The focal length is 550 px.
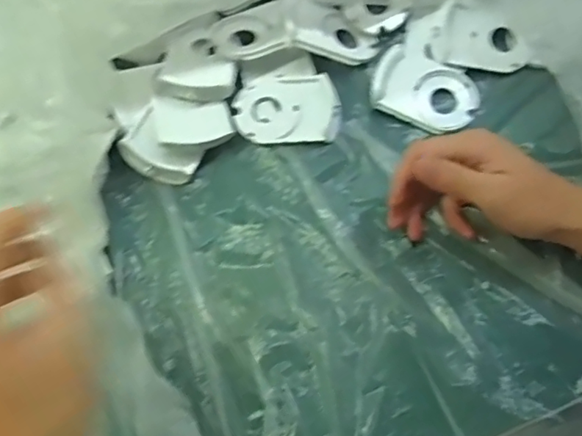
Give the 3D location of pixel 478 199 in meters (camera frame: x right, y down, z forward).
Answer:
(0.120, -0.012, 0.341)

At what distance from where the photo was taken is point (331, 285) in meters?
0.402

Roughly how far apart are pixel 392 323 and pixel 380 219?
8.3 cm

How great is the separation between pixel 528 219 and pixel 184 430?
0.265 m

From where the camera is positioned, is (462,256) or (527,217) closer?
(527,217)

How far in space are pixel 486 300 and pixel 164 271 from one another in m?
0.239

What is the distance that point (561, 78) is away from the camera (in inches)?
16.06

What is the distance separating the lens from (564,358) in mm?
360

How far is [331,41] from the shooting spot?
44.8 cm

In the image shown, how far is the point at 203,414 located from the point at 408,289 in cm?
16.6

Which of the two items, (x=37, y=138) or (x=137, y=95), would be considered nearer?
(x=37, y=138)

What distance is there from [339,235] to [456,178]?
0.325ft

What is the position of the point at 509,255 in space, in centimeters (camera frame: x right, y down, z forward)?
(16.0, 2.7, 39.1)

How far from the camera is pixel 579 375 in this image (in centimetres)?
35.6

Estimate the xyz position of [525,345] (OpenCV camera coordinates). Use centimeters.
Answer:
(16.2, 8.8, 36.5)

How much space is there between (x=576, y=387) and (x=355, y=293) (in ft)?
0.531

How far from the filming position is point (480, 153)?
0.351 meters

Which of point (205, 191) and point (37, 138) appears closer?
point (37, 138)

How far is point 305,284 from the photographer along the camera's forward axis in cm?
40.4

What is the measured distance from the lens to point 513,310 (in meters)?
0.371

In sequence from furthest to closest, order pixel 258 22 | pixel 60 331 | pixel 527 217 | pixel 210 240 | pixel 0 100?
pixel 258 22 → pixel 210 240 → pixel 0 100 → pixel 527 217 → pixel 60 331

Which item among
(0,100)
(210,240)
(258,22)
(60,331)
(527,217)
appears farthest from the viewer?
(258,22)

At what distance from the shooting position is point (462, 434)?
1.162 ft
